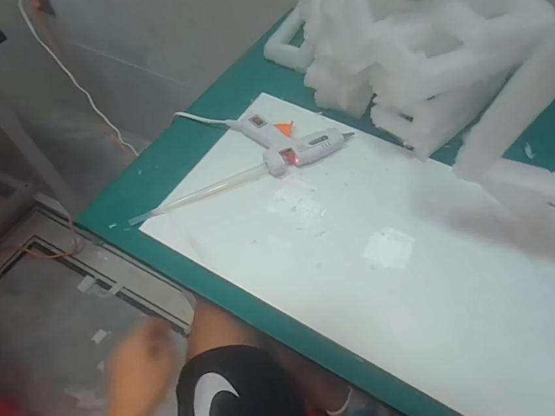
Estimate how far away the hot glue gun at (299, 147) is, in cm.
52.5
